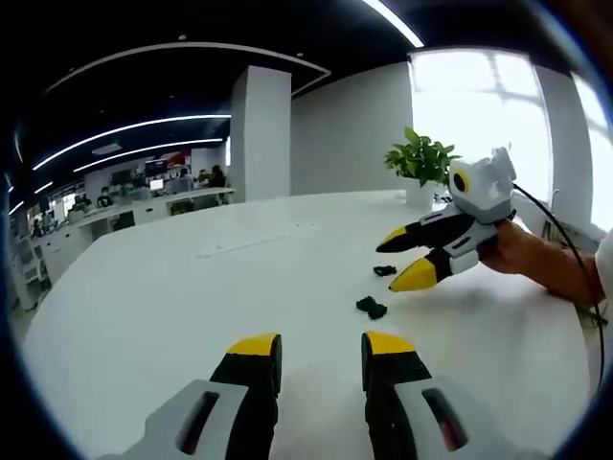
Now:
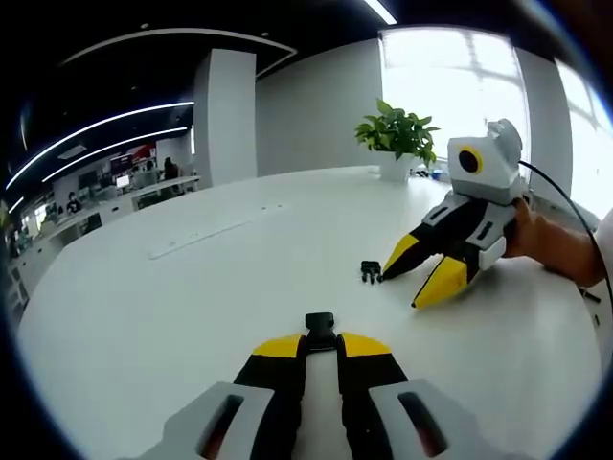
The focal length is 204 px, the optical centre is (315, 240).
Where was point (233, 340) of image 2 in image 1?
[272, 316]
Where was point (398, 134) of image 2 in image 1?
[424, 162]
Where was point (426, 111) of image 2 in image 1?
[454, 136]
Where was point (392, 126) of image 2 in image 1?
[417, 155]
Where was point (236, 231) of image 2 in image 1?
[274, 242]
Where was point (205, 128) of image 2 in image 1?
[241, 142]
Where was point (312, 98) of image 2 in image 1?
[345, 120]
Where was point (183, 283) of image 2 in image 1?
[231, 276]
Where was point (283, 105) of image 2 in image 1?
[318, 126]
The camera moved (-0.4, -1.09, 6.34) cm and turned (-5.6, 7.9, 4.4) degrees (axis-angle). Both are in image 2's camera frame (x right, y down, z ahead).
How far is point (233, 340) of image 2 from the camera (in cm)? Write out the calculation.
Match in image 1: (272, 316)
Lens distortion: too large to triangulate
Depth by eye ≈ 12.3 cm
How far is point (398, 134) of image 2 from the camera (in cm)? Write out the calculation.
Match in image 1: (424, 162)
Lens distortion: too large to triangulate
Depth by eye ≈ 67.1 cm
